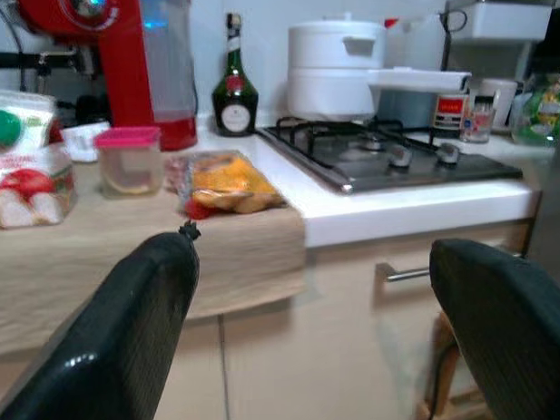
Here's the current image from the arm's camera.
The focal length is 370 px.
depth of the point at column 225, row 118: 75.2 cm
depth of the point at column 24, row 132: 30.4 cm
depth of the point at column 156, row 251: 7.9 cm
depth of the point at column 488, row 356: 7.5 cm
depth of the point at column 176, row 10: 58.9 cm
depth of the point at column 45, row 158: 31.1 cm
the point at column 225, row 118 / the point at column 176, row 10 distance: 21.8 cm
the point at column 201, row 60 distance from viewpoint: 79.8 cm
